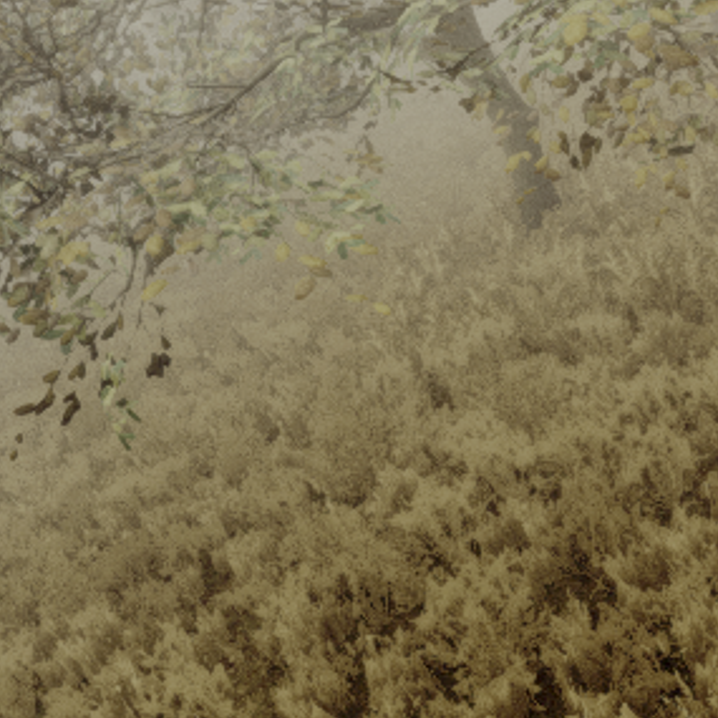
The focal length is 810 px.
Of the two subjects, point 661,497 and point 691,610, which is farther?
point 661,497

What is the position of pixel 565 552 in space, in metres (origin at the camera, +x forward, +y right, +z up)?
(5.52, 1.28, -1.19)

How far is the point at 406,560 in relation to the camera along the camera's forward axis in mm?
6345

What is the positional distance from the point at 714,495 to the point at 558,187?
21.1ft

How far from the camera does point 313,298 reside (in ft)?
32.7

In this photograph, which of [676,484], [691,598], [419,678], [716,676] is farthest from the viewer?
[676,484]

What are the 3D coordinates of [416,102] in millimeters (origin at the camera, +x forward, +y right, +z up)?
(19595, 1377, 6407)

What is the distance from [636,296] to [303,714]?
4719 mm

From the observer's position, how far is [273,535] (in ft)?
23.0

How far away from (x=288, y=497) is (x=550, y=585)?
7.63ft

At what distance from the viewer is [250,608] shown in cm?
628

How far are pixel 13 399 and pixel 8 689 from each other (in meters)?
6.98

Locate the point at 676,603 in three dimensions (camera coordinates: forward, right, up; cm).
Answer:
(493, 173, -132)

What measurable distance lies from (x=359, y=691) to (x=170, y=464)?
320 cm

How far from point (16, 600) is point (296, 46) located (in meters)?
5.58

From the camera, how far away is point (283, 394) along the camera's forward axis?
29.4 feet

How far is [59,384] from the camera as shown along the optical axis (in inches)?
492

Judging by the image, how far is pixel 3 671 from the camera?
255 inches

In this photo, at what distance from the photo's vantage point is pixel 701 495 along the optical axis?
5768 mm

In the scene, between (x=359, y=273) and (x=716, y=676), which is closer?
(x=716, y=676)

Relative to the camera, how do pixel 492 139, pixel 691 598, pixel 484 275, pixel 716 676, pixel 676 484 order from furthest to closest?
pixel 492 139, pixel 484 275, pixel 676 484, pixel 691 598, pixel 716 676

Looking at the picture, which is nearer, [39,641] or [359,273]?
[39,641]

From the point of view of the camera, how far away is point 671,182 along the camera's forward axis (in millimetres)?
6092
